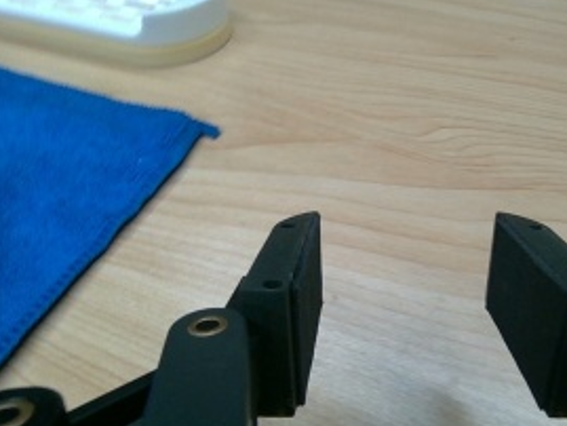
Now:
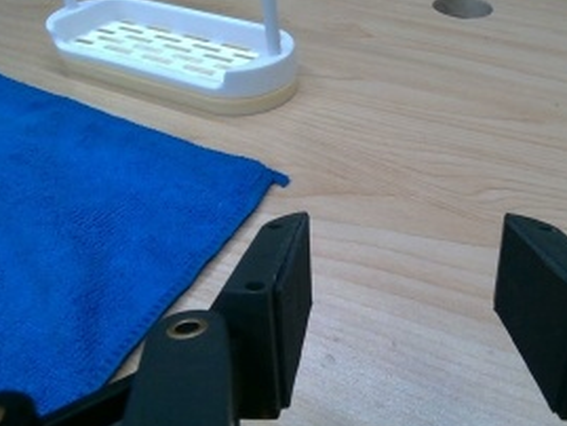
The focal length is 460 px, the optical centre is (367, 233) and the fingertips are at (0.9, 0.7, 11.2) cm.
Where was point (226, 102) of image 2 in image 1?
[148, 52]
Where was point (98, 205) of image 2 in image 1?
out of view
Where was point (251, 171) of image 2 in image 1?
[174, 123]
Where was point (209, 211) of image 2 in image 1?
[128, 169]
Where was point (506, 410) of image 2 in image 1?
[458, 358]
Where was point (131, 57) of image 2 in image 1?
[39, 9]
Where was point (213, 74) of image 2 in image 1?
[132, 22]
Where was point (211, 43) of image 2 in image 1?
out of view
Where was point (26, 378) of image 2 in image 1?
out of view
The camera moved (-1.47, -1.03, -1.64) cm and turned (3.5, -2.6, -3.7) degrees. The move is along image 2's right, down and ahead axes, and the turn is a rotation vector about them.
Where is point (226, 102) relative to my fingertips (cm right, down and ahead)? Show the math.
Same point in image 1: (148, 52)
Lens distortion: small
With the camera's turn undone = (148, 52) rotated by (-3.5, 2.6, 3.7) degrees = (188, 74)
Parallax in x = 188 - 226 = -38 px
Pixels from centre = 188 - 367 = -179 px
Depth = (focal length × move right - pixels from centre × move ahead) / parallax = (460 × (-1.47) - (-179) × (-1.64)) / (-38) = (-676.2 - 293.56) / (-38) = -969.76 / (-38) = 25.5 cm
Right of the camera = (x - centre x) × depth / focal length = (226 - 367) × 25.5 / 460 = -7.8 cm
Down from the camera = (y - centre y) × depth / focal length = (102 - 233) × 25.5 / 460 = -7.3 cm
From the fingertips = (right, down, depth) - fingertips = (-7.8, -7.3, 25.5) - (0.9, 0.7, 11.2) = (-8.7, -8.0, 14.3) cm
Is that point where the fingertips would close? no
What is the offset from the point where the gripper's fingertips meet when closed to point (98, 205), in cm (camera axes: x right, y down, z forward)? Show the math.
Same point in image 1: out of view, so can't triangulate
Depth ≈ 19.7 cm
Right of the camera ≈ -11.7 cm
Down from the camera ≈ -1.2 cm
From the fingertips = (right, down, depth) - fingertips = (-11.7, -1.2, 19.7) - (0.9, 0.7, 11.2) = (-12.6, -1.9, 8.5) cm
Is that point where the fingertips would close? no
